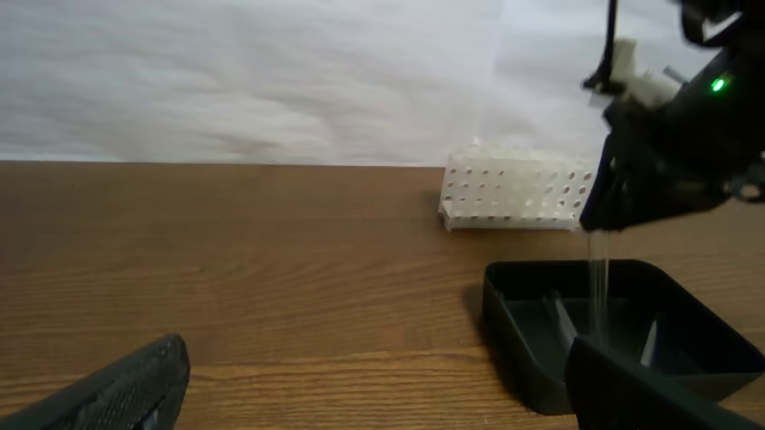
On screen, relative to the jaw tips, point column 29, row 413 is lower.
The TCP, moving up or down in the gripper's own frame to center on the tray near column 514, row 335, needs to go 0.14 m down.
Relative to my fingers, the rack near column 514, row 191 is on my right.
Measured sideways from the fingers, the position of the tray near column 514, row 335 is 0.10 m right.
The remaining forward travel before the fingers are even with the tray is 0.16 m.
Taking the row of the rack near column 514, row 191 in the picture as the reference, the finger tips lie below it.
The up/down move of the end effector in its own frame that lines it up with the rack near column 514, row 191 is 0.11 m down.
